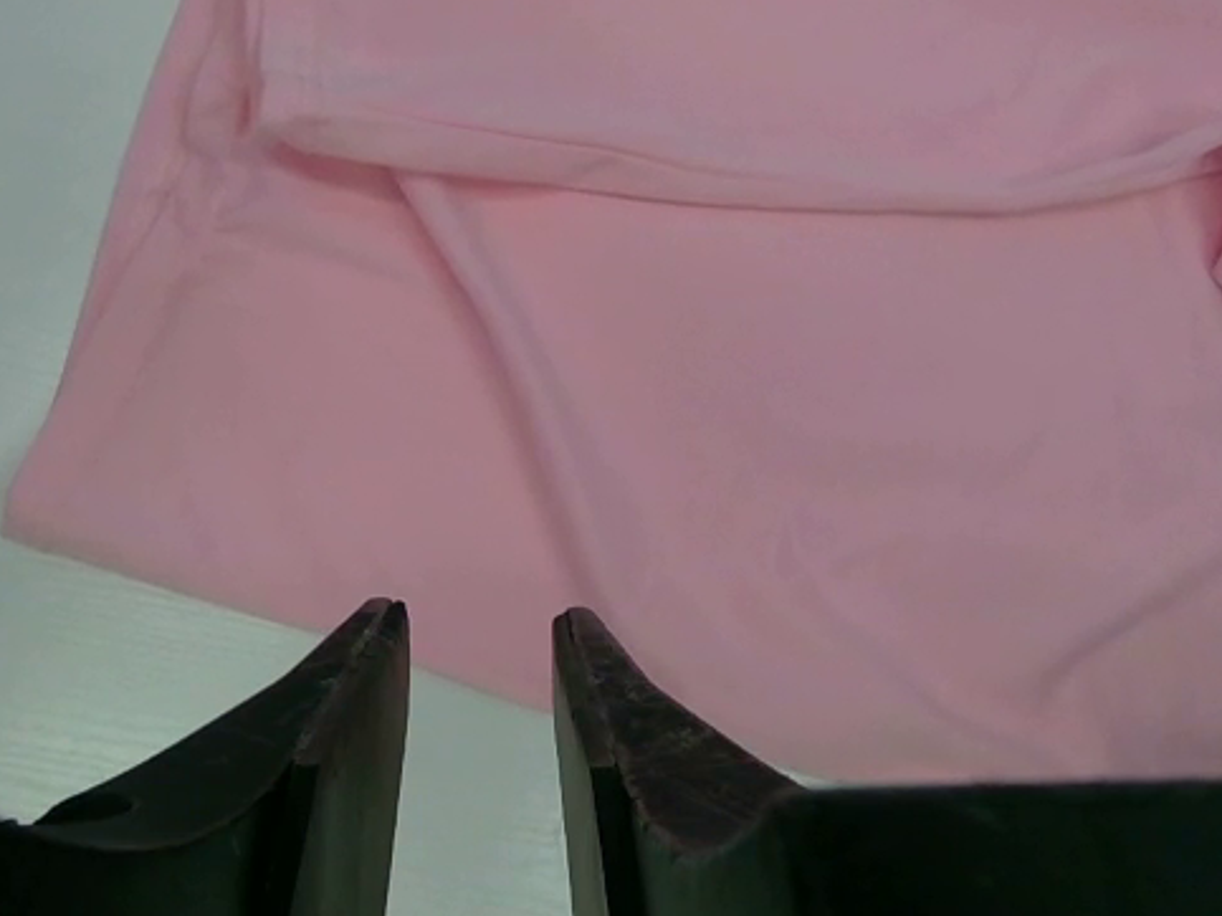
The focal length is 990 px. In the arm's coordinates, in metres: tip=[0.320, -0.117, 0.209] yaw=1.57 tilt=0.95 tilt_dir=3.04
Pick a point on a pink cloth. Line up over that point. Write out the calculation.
Pink cloth: pixel (803, 284)
Going straight down, the gripper lands at: (422, 594)
Offset right in the image ≈ 0.138 m
Offset up in the image ≈ 0.111 m
Image right, in the arm's axes = (cos(yaw), sin(yaw)) = (cos(1.57), sin(1.57)) = (0.001, 1.000)
Image up, in the arm's axes = (-sin(yaw), cos(yaw)) = (-1.000, 0.001)
Move = offset right × image right + offset up × image up = 0.138 × (0.001, 1.000) + 0.111 × (-1.000, 0.001) = (-0.111, 0.138) m
New position = tip + move = (0.320, -0.117) + (-0.111, 0.138) = (0.209, 0.021) m
Length of the move = √((-0.111)² + 0.138²) = 0.177 m
Already lined up (within 0.02 m)? 0.177 ≥ 0.02, so no
